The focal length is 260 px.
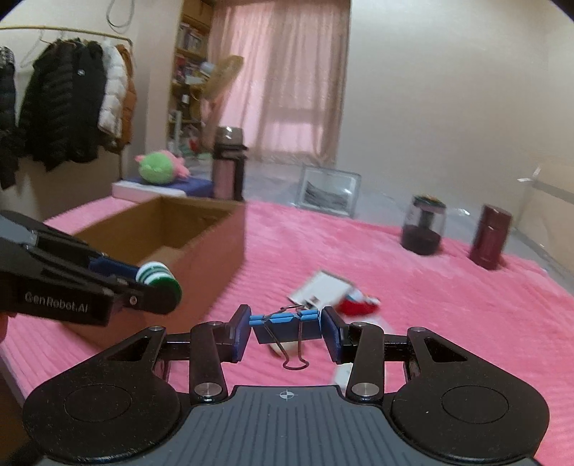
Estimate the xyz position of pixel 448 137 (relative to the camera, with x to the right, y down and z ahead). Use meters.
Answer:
(0.922, -0.619, 1.222)

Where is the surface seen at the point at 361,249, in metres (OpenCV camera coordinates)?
(0.192, 0.006, 0.670)

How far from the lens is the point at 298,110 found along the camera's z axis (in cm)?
212.3

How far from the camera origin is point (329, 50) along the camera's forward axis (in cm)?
184.3

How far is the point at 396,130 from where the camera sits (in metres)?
1.303

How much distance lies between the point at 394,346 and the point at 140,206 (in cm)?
54.2

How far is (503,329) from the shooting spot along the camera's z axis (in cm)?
38.9

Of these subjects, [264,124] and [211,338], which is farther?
[264,124]

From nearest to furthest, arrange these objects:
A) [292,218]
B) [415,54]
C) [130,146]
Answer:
[292,218] < [415,54] < [130,146]

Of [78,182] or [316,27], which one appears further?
[316,27]

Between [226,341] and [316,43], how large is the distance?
254.5 cm

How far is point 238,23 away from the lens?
1.932 meters

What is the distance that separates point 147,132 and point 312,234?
180.7 centimetres

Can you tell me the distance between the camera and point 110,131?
1.112 metres

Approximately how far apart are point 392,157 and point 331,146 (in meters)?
0.832

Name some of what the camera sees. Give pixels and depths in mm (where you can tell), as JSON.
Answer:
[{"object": "cluttered wooden bookshelf", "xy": [188, 72]}, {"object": "green plush toy", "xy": [158, 169], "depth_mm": 886}]

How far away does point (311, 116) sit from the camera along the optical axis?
211.5 centimetres

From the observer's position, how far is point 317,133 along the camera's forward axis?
84.33 inches
